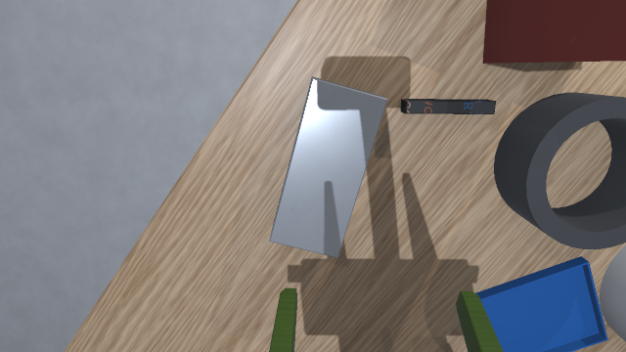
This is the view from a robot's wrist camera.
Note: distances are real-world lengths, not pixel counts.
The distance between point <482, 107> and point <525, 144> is 3.7 cm.
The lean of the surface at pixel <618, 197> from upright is 0 deg.
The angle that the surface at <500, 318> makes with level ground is 0 deg.
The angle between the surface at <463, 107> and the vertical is 88 deg.
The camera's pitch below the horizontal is 75 deg.
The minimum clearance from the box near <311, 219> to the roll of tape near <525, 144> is 9.7 cm.
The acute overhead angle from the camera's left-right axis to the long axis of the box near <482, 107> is 0 deg.
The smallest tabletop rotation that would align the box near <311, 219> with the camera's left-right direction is 75 deg.
